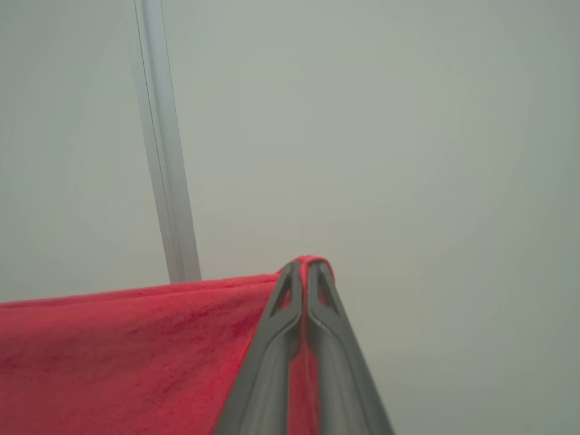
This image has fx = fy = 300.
Which one is more in the foreground, the spot at 527,318 or the similar rail located at 164,151? -> spot at 527,318
Along the viewing direction, how far away is the spot at 174,24, in mm? Leave out the unit. -> 436
How far do you reckon the spot at 16,164 is from the similar rail located at 164,151, in mm? Leave out the unit. -> 294
For this image, determine the depth of the spot at 124,240. In mm, please. Leave out the unit. -> 507
